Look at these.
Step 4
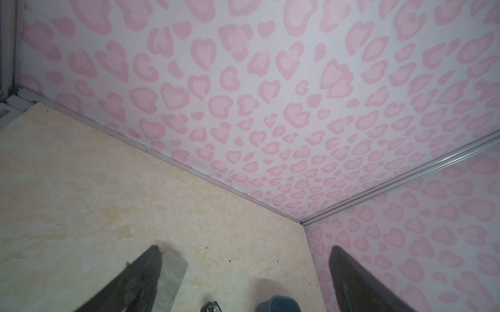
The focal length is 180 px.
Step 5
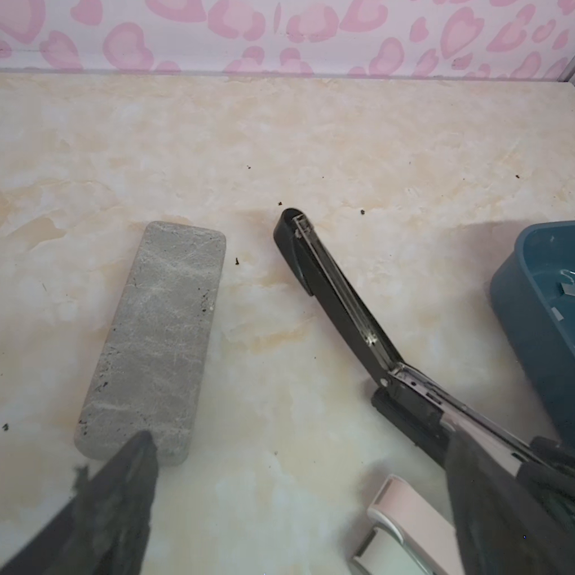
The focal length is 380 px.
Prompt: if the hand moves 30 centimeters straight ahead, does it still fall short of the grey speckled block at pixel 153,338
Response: No

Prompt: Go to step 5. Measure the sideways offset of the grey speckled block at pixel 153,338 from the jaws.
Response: Left 9.5 centimeters

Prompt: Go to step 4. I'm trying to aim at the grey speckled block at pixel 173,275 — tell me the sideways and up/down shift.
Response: Left 14.9 centimeters; down 30.3 centimeters

